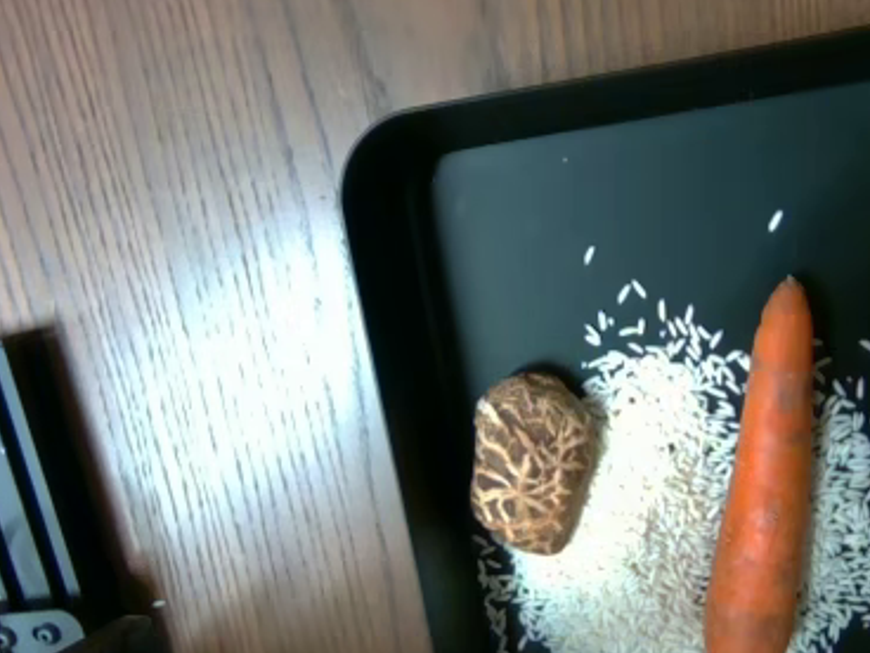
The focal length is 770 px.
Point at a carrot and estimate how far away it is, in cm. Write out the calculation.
Pixel: (760, 545)
Opposite edges: (734, 476), (808, 489)
Span in pixels = √((808 − 734)² + (489 − 476)²) = 75 px
Real span ≈ 2.4 cm
Distance = focal length × real span ÷ span in pixels = 770 × 2.4 ÷ 75 = 24.6 cm
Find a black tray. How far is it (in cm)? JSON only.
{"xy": [845, 128], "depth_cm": 23.7}
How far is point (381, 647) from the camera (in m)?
0.31
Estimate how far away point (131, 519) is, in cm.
31.3
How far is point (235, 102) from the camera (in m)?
0.27
